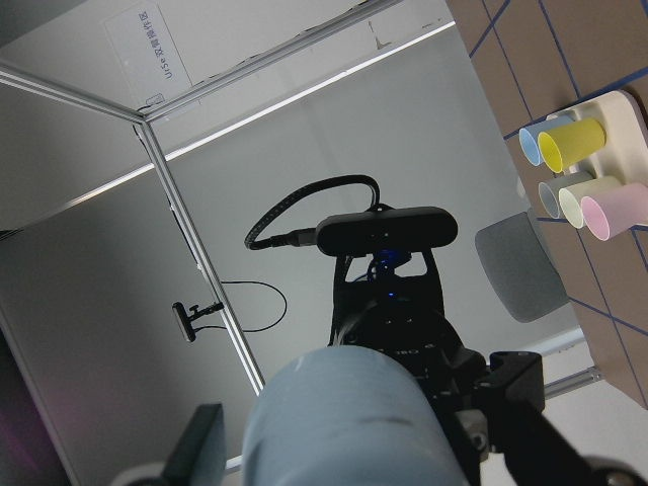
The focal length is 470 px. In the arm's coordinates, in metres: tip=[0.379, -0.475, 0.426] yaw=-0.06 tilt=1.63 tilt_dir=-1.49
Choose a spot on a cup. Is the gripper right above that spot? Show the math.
Cup: at (344, 415)
Where the gripper would land: right of the image
Offset right in the image ~ -0.021 m
Offset up in the image ~ 0.030 m
Image right, in the arm's axes = (cos(yaw), sin(yaw)) = (cos(-0.06), sin(-0.06)) = (0.998, -0.060)
Image up, in the arm's axes = (-sin(yaw), cos(yaw)) = (0.060, 0.998)
Move = offset right * image right + offset up * image up = -0.021 * (0.998, -0.060) + 0.030 * (0.060, 0.998) = (-0.019, 0.031) m
New position = tip + move = (0.379, -0.475) + (-0.019, 0.031) = (0.360, -0.444) m
Distance to move = sqrt((-0.019)**2 + 0.031**2) = 0.036 m
Lined up (within 0.02 m)? 0.036 >= 0.02, so no
